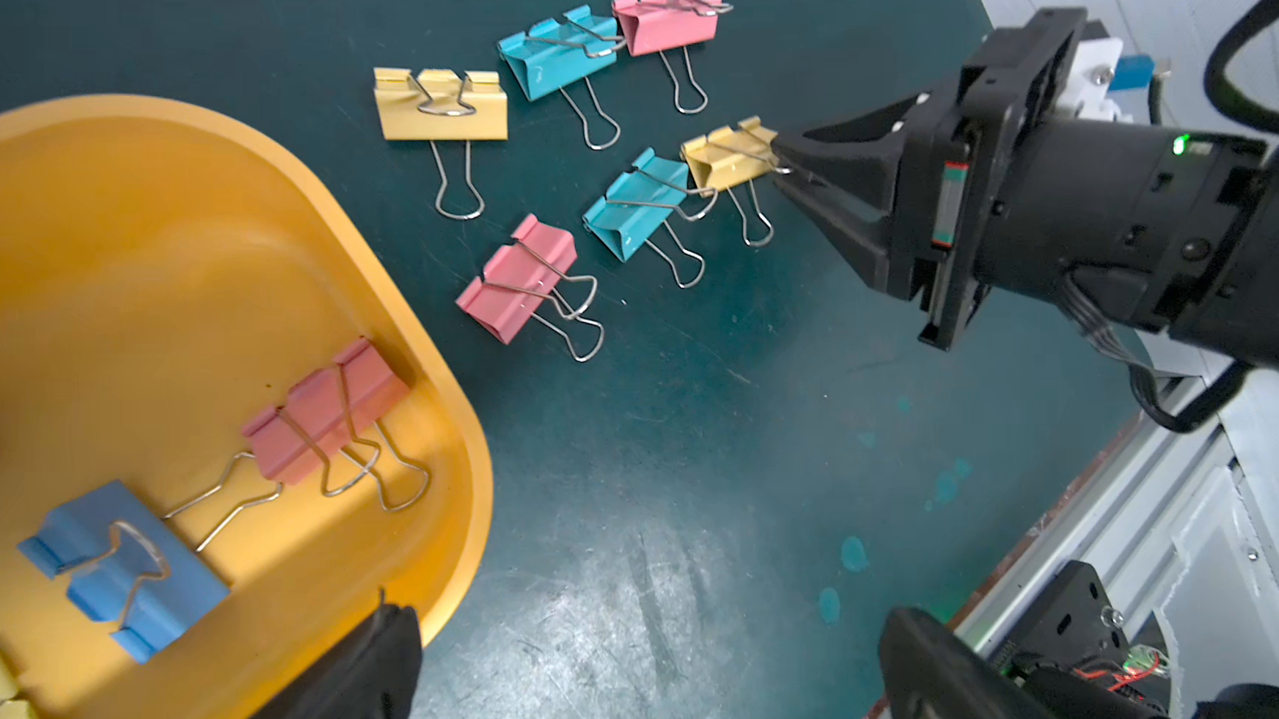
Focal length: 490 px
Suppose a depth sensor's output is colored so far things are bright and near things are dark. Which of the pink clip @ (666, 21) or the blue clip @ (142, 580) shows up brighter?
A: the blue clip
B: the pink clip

B

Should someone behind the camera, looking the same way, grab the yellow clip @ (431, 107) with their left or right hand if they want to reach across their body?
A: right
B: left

A

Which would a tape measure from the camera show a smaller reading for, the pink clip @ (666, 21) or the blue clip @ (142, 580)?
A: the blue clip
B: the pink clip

A

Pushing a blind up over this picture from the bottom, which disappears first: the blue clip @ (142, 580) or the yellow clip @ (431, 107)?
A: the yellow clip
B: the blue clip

B

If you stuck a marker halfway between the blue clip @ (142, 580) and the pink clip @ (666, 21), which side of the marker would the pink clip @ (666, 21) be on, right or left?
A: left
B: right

B

